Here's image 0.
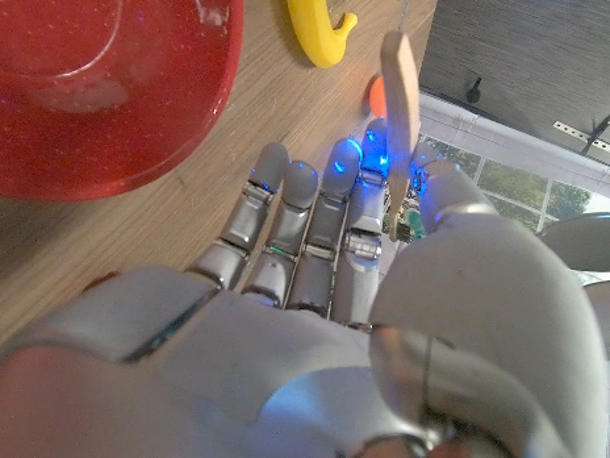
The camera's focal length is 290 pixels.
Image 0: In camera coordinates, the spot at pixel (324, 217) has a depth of 4.9 in.
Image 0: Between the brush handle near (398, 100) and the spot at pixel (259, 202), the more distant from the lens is the spot at pixel (259, 202).
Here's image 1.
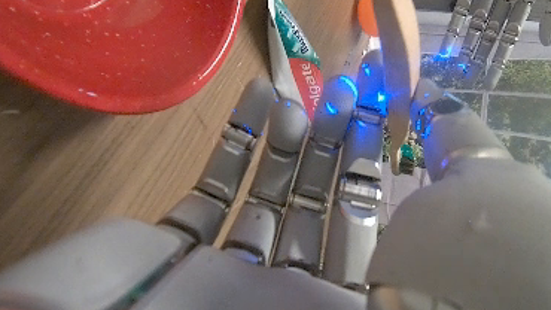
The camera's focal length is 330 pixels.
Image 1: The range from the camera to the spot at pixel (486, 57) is 14.1 in.
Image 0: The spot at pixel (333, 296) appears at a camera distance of 4.3 in.
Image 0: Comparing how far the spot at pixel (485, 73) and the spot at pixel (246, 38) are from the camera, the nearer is the spot at pixel (246, 38).
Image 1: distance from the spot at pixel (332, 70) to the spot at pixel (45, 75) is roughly 17.3 in
